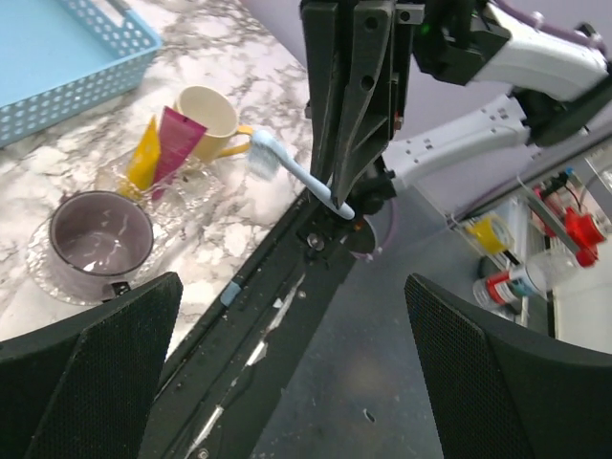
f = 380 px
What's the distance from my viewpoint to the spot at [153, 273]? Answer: 0.449 m
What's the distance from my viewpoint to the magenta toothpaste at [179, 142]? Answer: 0.399 m
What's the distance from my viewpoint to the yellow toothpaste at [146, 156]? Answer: 0.365 m
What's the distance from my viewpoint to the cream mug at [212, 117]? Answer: 0.511 m
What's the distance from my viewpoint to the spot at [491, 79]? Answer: 0.384 m
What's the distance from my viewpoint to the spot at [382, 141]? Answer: 0.281 m
